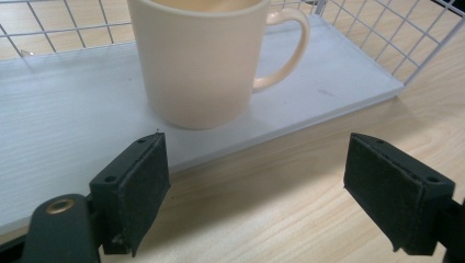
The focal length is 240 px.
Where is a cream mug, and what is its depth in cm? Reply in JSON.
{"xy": [202, 60], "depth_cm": 13.2}
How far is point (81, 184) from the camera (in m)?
0.15
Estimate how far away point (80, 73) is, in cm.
20.5
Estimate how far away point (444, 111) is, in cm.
25.8
